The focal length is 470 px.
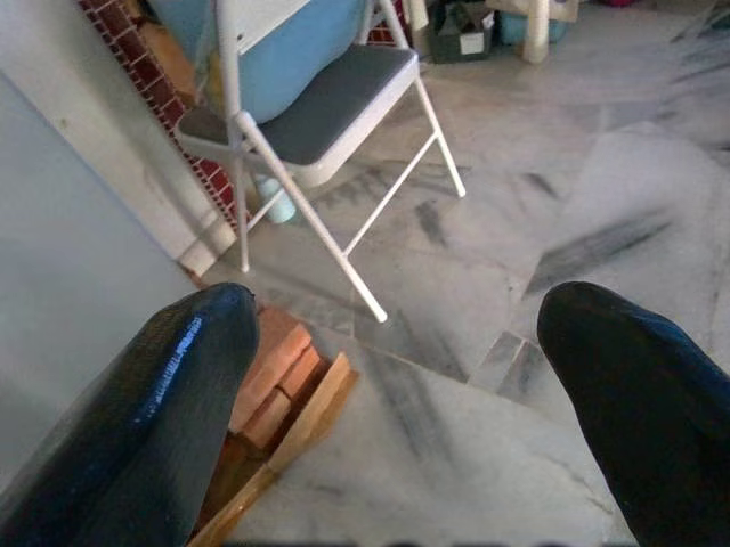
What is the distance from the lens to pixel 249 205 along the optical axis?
48.98 inches

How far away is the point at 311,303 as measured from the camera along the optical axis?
106.7cm

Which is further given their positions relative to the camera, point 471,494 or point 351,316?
point 351,316

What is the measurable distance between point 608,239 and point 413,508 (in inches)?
26.04

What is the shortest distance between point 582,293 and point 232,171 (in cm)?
79.8

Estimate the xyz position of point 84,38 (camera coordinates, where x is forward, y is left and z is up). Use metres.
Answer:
(0.878, 0.537, 0.445)

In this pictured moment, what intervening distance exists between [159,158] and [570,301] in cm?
112.0

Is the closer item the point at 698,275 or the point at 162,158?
the point at 698,275

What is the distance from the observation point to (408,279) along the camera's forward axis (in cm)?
103.8

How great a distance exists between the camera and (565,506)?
701 millimetres

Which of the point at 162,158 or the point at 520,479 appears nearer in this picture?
the point at 520,479

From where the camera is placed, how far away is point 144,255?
2.062 feet

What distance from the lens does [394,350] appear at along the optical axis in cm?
93.9

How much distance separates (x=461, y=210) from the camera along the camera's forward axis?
113.2 cm

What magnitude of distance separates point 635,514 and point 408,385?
0.831 m

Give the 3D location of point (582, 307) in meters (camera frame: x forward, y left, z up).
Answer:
(0.089, -0.041, -0.007)

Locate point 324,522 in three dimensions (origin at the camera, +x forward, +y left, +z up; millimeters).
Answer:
(775, 74, -419)

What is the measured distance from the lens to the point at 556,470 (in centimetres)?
73.5

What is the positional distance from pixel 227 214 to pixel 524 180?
76.3 cm

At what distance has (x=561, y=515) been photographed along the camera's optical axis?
694 millimetres

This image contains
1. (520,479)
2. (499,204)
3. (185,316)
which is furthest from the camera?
(499,204)

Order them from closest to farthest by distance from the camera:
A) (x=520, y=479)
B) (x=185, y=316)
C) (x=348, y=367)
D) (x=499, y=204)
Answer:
(x=185, y=316) → (x=520, y=479) → (x=348, y=367) → (x=499, y=204)

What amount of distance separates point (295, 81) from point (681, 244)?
2.660 ft
